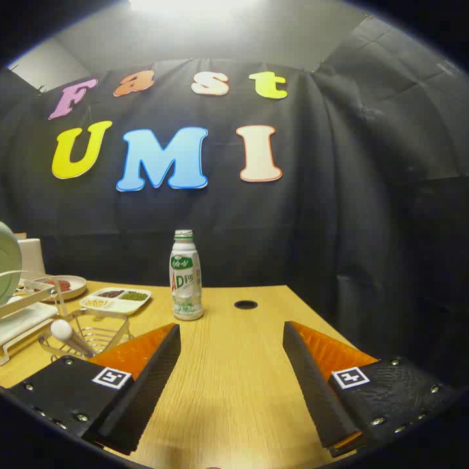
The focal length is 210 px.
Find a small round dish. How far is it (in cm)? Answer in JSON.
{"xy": [65, 285], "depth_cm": 43.8}
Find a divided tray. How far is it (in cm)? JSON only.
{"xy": [118, 301], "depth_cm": 39.3}
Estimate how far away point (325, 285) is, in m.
0.754
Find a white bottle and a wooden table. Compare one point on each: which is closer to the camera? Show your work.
White bottle: pixel (186, 277), depth ≈ 38.0 cm
Wooden table: pixel (232, 390), depth ≈ 15.6 cm
Comparison: 15.6 < 38.0
Answer: wooden table
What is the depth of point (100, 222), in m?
0.674
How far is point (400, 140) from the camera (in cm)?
42.3
